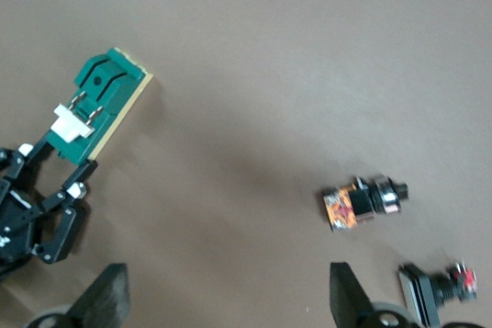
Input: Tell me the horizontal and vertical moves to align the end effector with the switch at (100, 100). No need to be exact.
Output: left by 130 mm / up by 83 mm
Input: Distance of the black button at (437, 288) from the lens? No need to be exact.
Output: 331 mm
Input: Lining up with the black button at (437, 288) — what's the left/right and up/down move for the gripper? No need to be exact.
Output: right by 187 mm / down by 92 mm
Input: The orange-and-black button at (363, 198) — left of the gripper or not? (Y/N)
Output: N
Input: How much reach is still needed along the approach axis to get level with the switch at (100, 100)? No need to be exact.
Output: 183 mm
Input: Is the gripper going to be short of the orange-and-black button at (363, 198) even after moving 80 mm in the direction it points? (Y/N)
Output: Y
